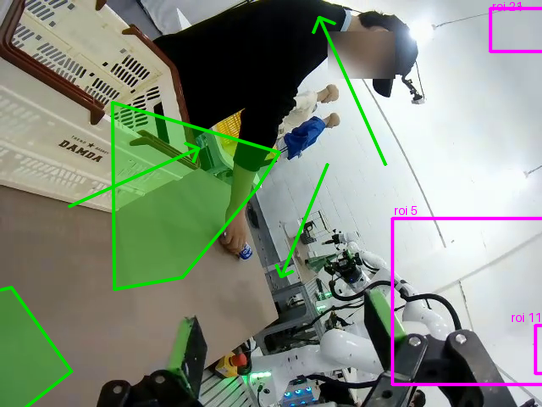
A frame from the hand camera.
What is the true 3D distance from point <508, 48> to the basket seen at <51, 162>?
Best guess: 522 cm.
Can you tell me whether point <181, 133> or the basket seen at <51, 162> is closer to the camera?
Should be the basket seen at <51, 162>.
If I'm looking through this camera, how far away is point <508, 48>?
Depth: 301 cm.
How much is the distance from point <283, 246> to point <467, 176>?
I get 261 cm.
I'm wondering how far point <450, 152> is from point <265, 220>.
Looks like 263 cm.
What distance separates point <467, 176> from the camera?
Maybe 331 cm.
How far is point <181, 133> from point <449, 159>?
Somewhere around 386 cm.
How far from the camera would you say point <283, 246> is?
It's roughly 405 cm from the lens.
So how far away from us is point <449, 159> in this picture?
It's 340 cm away.
